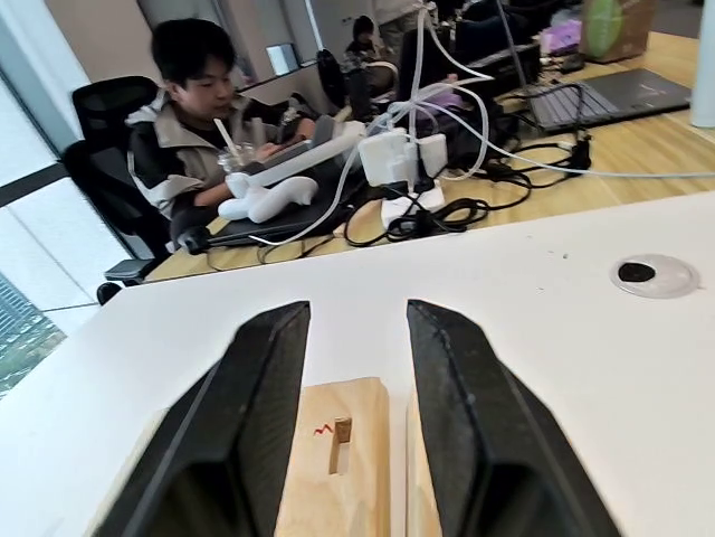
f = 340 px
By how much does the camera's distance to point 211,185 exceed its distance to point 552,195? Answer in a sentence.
From the camera, point 211,185 is more distant than point 552,195 by 62.4 centimeters.
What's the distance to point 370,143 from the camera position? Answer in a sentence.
The estimated depth of point 370,143 from the camera is 55.0 centimeters.
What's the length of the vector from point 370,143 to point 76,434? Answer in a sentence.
Point 370,143 and point 76,434 are 53.0 centimeters apart.
